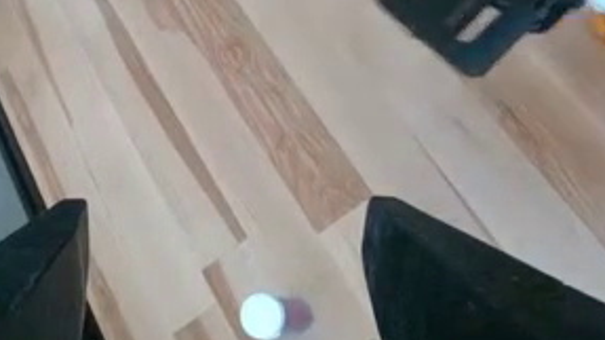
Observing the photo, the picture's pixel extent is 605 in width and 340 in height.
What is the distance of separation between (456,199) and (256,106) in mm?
153

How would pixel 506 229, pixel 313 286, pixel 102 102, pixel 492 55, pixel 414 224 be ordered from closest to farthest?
pixel 414 224, pixel 492 55, pixel 506 229, pixel 313 286, pixel 102 102

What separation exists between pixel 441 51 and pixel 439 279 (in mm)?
184

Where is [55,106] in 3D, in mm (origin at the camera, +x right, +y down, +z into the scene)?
(-217, -55, 575)

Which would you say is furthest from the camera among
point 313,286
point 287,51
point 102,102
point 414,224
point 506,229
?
point 102,102

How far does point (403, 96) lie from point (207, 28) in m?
0.165

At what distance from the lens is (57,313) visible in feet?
0.276

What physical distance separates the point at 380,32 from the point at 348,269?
0.162 m

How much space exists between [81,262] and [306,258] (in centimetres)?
38.9

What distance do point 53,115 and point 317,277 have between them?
27.4cm

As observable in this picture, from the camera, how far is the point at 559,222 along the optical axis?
434mm

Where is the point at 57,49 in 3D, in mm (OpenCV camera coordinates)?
(-220, -108, 586)

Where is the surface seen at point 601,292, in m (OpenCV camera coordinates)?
(0.160, 0.065, 0.422)

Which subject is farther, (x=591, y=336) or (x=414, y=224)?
(x=414, y=224)

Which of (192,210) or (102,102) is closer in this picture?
(192,210)

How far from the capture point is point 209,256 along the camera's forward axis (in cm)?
50.3

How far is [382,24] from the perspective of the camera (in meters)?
0.488

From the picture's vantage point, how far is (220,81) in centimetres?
52.5

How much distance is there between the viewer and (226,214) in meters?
0.504

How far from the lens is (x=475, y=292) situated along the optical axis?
8.0cm

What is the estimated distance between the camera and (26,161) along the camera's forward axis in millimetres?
577

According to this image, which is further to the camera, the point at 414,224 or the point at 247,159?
the point at 247,159

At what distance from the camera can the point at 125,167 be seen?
540 mm
